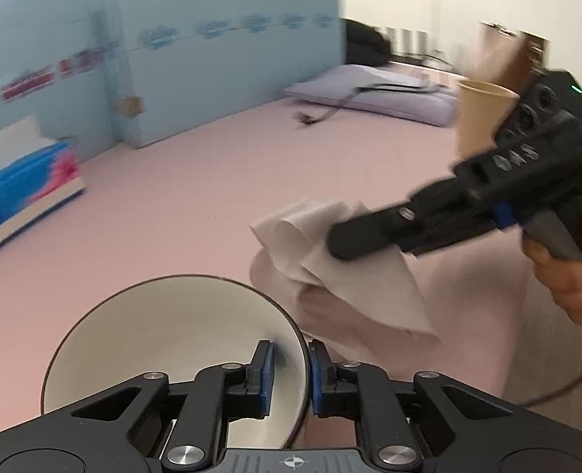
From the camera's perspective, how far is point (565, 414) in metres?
0.737

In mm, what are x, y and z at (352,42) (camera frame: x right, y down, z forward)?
(169, -542, 887)

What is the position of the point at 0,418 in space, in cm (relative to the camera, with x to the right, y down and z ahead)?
(-17.9, 10.6, 14.4)

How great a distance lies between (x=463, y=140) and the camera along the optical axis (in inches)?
15.56

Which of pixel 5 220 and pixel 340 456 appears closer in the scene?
pixel 340 456

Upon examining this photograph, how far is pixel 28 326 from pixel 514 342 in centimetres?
33.4

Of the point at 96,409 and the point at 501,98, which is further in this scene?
the point at 501,98

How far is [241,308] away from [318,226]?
0.052 meters

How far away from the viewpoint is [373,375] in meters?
0.091

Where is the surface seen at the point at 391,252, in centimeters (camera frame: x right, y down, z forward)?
(4.9, 0.7, 17.2)

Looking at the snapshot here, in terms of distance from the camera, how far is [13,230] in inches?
11.68

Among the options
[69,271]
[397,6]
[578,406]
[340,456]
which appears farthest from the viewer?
[397,6]

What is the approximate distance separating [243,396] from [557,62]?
2153mm

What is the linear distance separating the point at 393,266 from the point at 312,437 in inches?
3.60

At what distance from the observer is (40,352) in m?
0.189

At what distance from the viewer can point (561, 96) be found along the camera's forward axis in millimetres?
160

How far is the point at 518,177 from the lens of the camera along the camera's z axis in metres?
0.130

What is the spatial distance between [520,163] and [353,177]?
0.768 feet

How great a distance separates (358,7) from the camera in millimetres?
1844

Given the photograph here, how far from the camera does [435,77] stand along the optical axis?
0.624m

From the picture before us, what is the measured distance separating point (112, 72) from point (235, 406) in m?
0.476

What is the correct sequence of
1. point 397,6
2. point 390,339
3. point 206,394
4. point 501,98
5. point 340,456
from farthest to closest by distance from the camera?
point 397,6 → point 501,98 → point 390,339 → point 206,394 → point 340,456

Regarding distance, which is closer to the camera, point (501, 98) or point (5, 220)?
point (5, 220)
